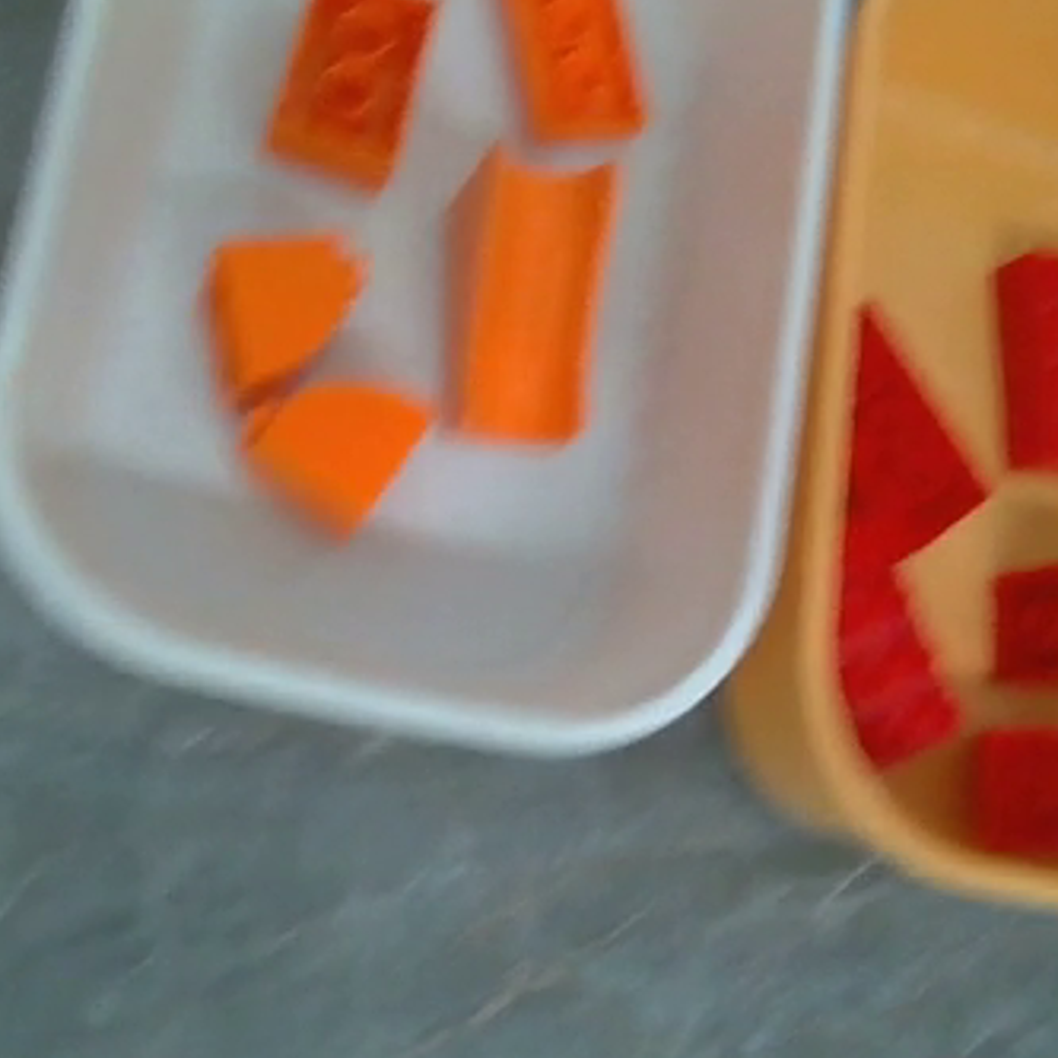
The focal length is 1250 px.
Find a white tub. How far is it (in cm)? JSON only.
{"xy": [554, 602], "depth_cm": 31.7}
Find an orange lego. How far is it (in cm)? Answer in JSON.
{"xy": [560, 1], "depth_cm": 32.8}
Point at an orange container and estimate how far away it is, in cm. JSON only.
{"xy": [1050, 96], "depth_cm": 37.1}
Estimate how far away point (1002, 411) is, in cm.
37.1
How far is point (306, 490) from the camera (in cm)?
27.7
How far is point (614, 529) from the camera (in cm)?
32.1
